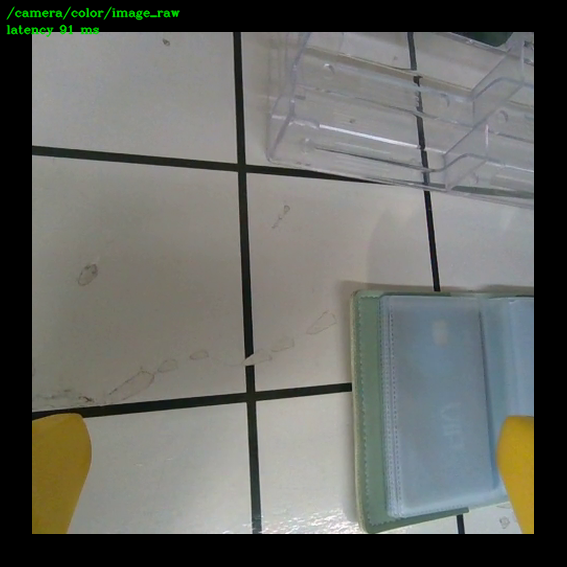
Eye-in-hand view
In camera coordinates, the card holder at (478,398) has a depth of 8 inches.
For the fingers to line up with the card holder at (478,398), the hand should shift 4 inches to the right.
